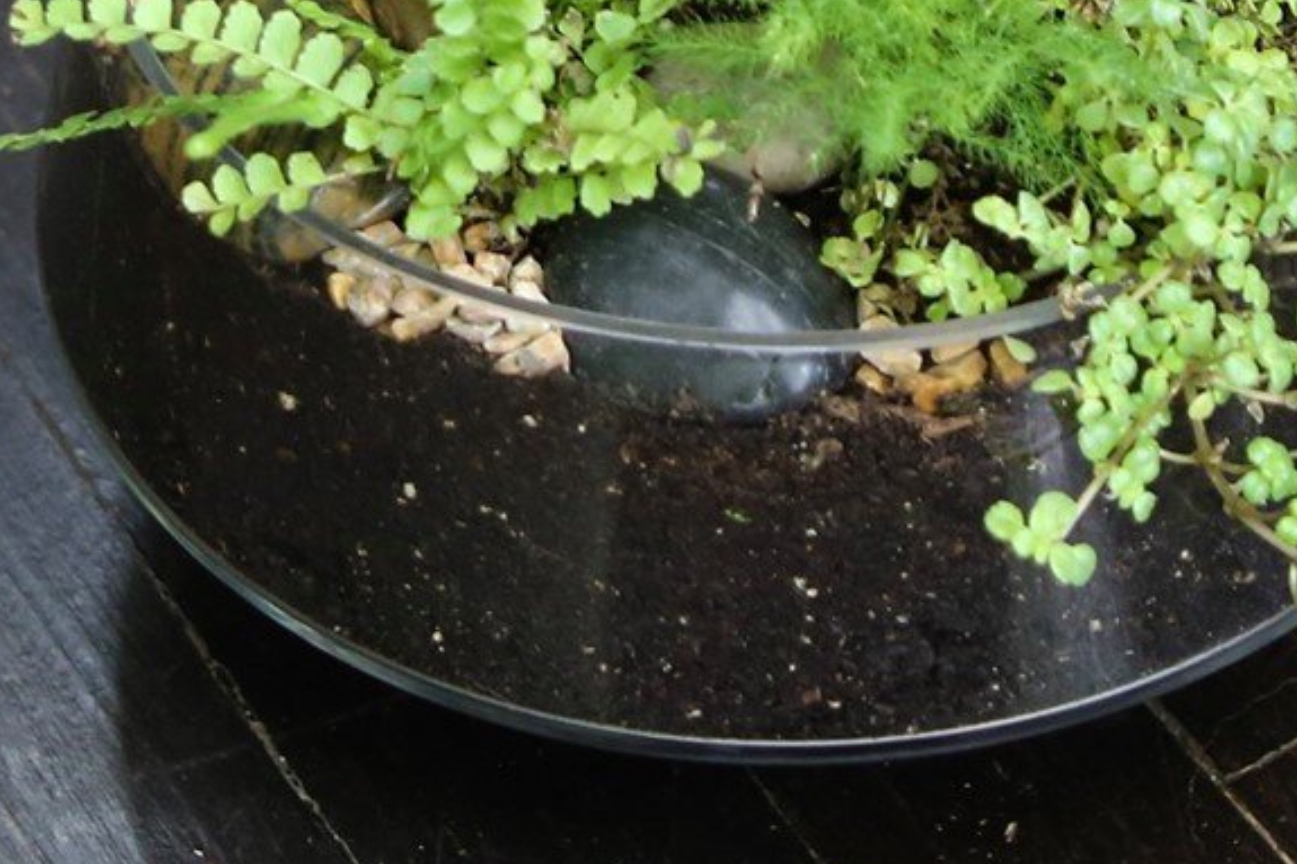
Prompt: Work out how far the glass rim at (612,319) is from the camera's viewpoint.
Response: 95.0 centimeters

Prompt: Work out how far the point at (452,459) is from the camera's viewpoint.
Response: 98.0 centimeters

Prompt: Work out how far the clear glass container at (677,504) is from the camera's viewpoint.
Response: 96.7 centimeters

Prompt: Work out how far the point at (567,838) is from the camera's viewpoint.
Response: 105.9 centimeters

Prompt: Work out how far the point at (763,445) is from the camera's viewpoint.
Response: 96.0 centimeters

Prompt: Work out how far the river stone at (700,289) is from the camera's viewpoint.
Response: 97.1 centimeters

